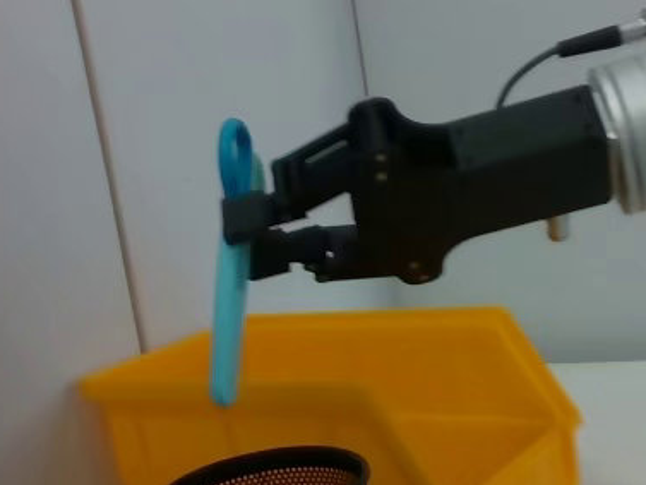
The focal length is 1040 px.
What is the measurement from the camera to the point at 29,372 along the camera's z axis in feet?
1.71

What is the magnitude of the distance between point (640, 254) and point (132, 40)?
0.46 meters

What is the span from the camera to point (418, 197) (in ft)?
1.28

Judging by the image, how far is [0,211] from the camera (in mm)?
515

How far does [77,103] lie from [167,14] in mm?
116

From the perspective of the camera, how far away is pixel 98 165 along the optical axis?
0.58 m

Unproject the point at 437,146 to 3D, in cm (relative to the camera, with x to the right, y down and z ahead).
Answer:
(4.3, -3.6, 38.9)

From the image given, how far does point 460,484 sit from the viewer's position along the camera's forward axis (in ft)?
1.84

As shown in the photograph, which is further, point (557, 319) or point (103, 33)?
point (557, 319)

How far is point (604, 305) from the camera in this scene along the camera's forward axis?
87.8 centimetres

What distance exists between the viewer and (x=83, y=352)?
55.5 centimetres

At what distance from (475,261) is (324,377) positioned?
350 millimetres

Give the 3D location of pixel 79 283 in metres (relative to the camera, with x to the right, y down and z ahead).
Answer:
(-0.130, 0.022, 0.559)

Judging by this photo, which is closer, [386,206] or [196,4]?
[386,206]

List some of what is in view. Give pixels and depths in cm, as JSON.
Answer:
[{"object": "scissors", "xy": [232, 269], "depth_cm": 42.6}]

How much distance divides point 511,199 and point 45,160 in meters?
0.27

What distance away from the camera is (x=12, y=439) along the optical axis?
0.51m

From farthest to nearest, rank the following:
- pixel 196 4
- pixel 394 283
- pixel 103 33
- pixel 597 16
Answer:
pixel 394 283, pixel 597 16, pixel 196 4, pixel 103 33
